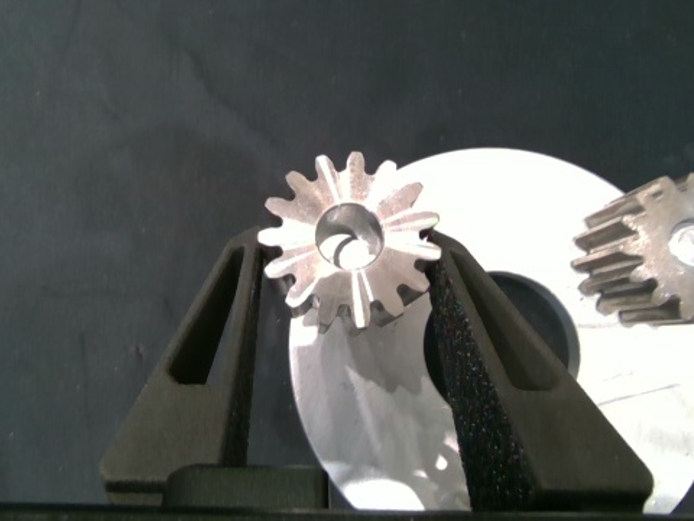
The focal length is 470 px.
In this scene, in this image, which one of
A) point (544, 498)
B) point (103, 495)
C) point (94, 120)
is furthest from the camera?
point (94, 120)

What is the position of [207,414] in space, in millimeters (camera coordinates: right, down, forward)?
(-21, 23, 70)

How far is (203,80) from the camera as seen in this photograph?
178 mm

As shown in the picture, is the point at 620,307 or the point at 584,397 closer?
the point at 584,397

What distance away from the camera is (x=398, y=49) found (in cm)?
18.4

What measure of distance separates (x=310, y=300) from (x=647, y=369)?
4.74 inches

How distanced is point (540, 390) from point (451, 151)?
11.4 cm

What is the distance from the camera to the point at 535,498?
6.7 cm

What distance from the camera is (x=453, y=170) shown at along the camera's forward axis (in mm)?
167

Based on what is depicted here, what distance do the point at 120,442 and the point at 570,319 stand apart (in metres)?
0.144

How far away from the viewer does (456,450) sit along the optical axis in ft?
0.500

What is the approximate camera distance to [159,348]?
159mm

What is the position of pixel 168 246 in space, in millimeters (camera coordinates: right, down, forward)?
(-65, -5, 166)

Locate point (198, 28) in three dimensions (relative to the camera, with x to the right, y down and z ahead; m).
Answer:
(-0.059, -0.093, 0.182)

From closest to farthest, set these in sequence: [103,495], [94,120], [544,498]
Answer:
[544,498]
[103,495]
[94,120]

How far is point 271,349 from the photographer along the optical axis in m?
0.161

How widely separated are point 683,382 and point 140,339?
180mm

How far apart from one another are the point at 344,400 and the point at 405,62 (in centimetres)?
12.7

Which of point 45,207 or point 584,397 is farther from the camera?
point 45,207

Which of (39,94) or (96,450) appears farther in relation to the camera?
(39,94)

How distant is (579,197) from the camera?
169 millimetres

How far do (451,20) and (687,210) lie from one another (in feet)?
0.351

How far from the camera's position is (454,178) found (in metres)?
0.167
